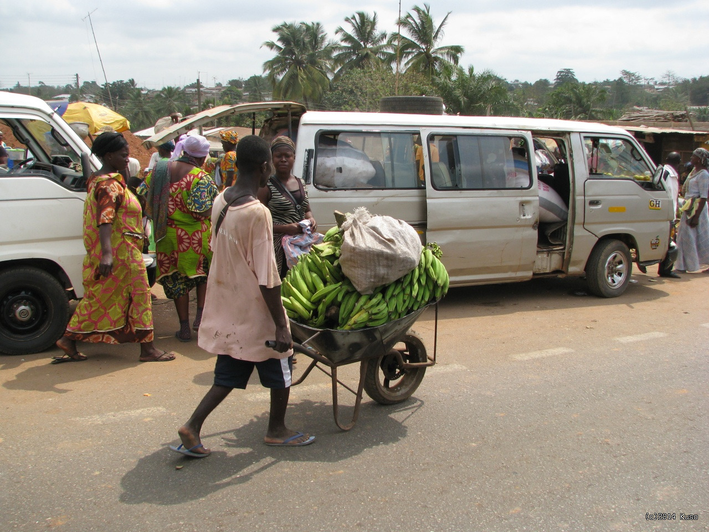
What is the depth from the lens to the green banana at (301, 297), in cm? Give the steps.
Edges: (287, 283), (315, 309)
Physical size across the view ≈ 22.7 cm
Size in the image = √((315 − 287)² + (309 − 283)²) = 38 px
Focal length ≈ 570 px
Distance = focal length × physical size / size in the image = 570 × 22.7 / 38 = 340.5 cm
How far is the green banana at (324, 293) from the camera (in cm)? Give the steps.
Edges: (309, 300), (342, 282)
Physical size across the view ≈ 22.0 cm
Size in the image = √((342 − 309)² + (300 − 282)²) = 38 px
Distance = focal length × physical size / size in the image = 570 × 22.0 / 38 = 330.0 cm
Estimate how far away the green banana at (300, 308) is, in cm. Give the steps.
Edges: (288, 298), (310, 317)
Physical size across the view ≈ 17.2 cm
Size in the image = √((310 − 288)² + (317 − 298)²) = 29 px
Distance = focal length × physical size / size in the image = 570 × 17.2 / 29 = 338.1 cm
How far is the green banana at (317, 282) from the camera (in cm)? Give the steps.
Edges: (311, 271), (319, 290)
Physical size across the view ≈ 12.6 cm
Size in the image = √((319 − 311)² + (290 − 271)²) = 21 px
Distance = focal length × physical size / size in the image = 570 × 12.6 / 21 = 342.0 cm
